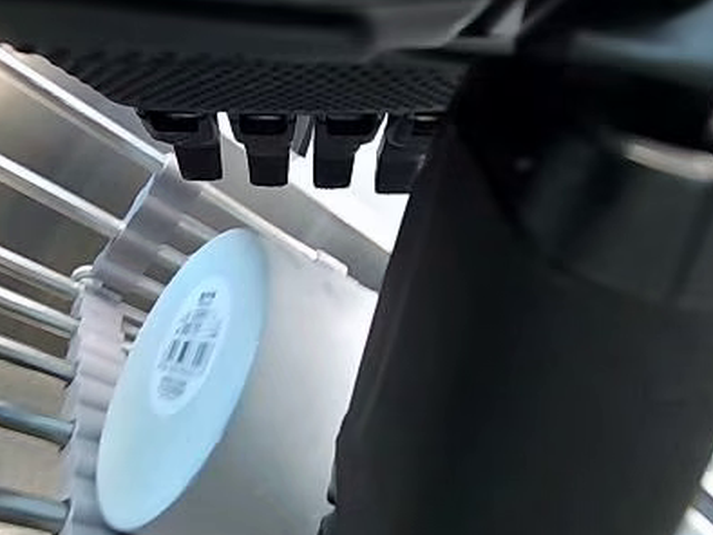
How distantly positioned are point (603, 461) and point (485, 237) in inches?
0.90

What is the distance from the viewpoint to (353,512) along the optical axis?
0.065m

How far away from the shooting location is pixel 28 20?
0.051 m

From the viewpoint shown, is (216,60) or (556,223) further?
(216,60)

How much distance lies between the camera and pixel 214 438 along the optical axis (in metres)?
0.099

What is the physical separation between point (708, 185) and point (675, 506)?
31mm

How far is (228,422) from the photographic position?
9.9 cm

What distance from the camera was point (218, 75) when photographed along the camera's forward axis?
7.1cm

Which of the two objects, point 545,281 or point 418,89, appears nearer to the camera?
point 545,281

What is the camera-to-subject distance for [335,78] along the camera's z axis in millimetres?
71

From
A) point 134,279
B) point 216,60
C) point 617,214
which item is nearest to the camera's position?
point 617,214

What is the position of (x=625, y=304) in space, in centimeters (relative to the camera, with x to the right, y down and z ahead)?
(2.2, 0.3, 4.7)

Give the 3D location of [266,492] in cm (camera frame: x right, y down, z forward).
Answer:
(-1.7, 4.4, 10.3)

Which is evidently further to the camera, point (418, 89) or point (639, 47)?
point (418, 89)

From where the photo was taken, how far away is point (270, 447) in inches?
4.03

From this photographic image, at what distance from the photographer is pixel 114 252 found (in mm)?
201

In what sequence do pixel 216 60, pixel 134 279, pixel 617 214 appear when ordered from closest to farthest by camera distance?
1. pixel 617 214
2. pixel 216 60
3. pixel 134 279

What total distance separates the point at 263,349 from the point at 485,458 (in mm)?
62

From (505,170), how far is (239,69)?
0.128 feet

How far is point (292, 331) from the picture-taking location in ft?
0.376

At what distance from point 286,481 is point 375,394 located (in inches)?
2.08

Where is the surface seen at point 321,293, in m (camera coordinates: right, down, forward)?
(-0.008, 0.006, 0.128)
